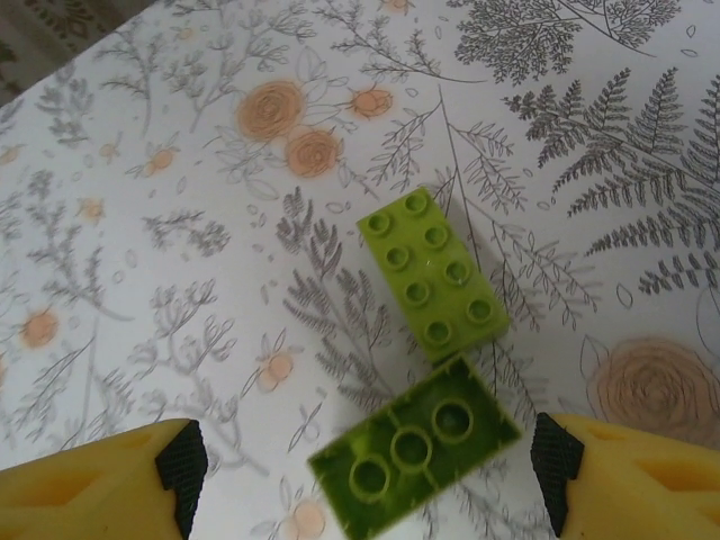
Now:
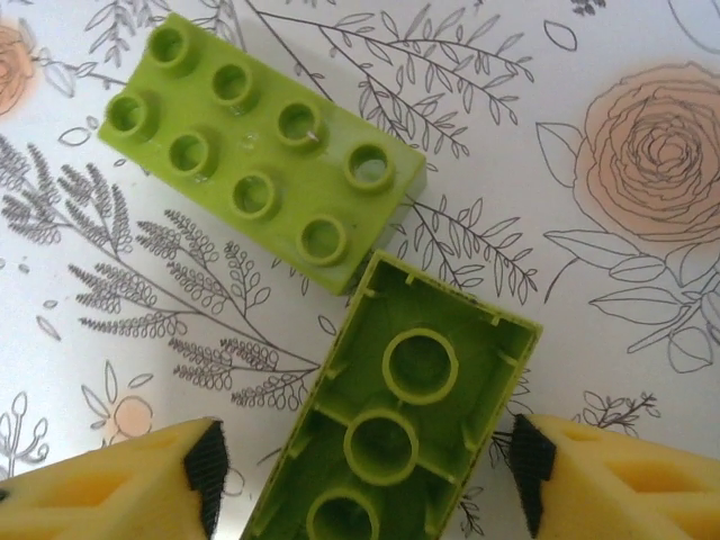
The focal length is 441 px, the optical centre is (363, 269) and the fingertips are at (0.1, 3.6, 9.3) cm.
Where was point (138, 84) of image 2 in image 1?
[389, 211]
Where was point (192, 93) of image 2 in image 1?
[413, 230]
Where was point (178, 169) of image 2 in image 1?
[388, 261]
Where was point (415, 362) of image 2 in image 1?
[450, 418]
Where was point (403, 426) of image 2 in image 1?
[427, 446]
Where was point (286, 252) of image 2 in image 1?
[417, 329]
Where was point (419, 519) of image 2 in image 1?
[408, 497]
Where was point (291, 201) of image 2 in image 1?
[433, 306]
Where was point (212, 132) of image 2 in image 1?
[412, 252]
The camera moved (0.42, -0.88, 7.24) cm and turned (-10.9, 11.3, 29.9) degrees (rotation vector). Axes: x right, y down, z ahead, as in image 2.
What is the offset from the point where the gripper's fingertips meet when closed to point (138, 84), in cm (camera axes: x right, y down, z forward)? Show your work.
Match in image 1: (389, 211)
Lens distortion: small
With the camera's turn undone = (389, 211) rotated by (10.9, -11.3, -29.9) degrees = (248, 142)
Shift in x = 248 - 138 = 110 px
Pixels from centre = 248 - 363 = -115 px
Depth = (focal length * move right - pixels from centre * move ahead) / shift = (441 * 0.42 - (-115) * 7.24) / 110 = (185.22 - (-832.6)) / 110 = 1017.82 / 110 = 9.3 cm
Right of the camera = (x - centre x) * depth / focal length = (138 - 363) * 9.3 / 441 = -4.7 cm
Down from the camera = (y - centre y) * depth / focal length = (84 - 269) * 9.3 / 441 = -3.9 cm
Offset = (right, down, depth) - fingertips = (-4.7, -3.9, 9.3) - (0.1, 3.6, 9.3) = (-4.8, -7.5, 0.0) cm
Between the fingers? no
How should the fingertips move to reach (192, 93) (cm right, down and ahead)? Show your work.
Match in image 1: (413, 230)
Lens distortion: small
With the camera's turn undone = (413, 230) rotated by (10.9, -11.3, -29.9) degrees = (280, 148)
Shift in x = 280 - 192 = 88 px
Pixels from centre = 280 - 363 = -83 px
Depth = (focal length * move right - pixels from centre * move ahead) / shift = (441 * 0.42 - (-83) * 7.24) / 88 = (185.22 - (-600.92)) / 88 = 786.14 / 88 = 8.9 cm
Right of the camera = (x - centre x) * depth / focal length = (192 - 363) * 8.9 / 441 = -3.5 cm
Down from the camera = (y - centre y) * depth / focal length = (93 - 269) * 8.9 / 441 = -3.6 cm
Offset = (right, down, depth) - fingertips = (-3.5, -3.6, 8.9) - (0.1, 3.6, 9.3) = (-3.6, -7.2, -0.4) cm
Between the fingers? no
